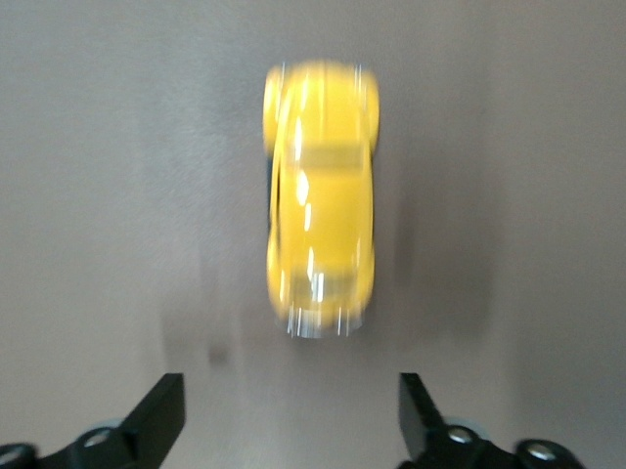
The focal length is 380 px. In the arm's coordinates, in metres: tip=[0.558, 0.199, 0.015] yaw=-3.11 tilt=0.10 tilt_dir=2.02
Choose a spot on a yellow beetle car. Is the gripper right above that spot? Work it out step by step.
Yellow beetle car: pixel (320, 106)
Spot straight below the gripper: (292, 361)
Offset right in the image ≈ 0.013 m
Offset up in the image ≈ 0.112 m
Image right, in the arm's axes = (cos(yaw), sin(yaw)) = (cos(-3.11), sin(-3.11)) = (-1.000, -0.032)
Image up, in the arm's axes = (-sin(yaw), cos(yaw)) = (0.032, -1.000)
Move = offset right × image right + offset up × image up = 0.013 × (-1.000, -0.032) + 0.112 × (0.032, -1.000) = (-0.009, -0.112) m
Target = tip + move = (0.558, 0.199) + (-0.009, -0.112) = (0.549, 0.087) m
Length of the move = √((-0.009)² + (-0.112)²) = 0.112 m
Lined up (within 0.02 m)? 0.112 ≥ 0.02, so no
